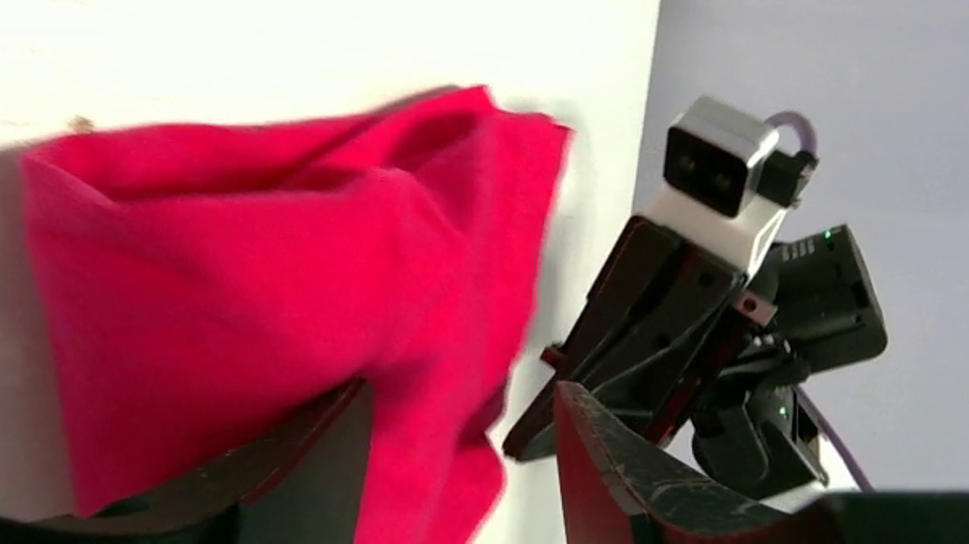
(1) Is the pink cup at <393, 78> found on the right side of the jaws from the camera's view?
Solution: Not in this picture
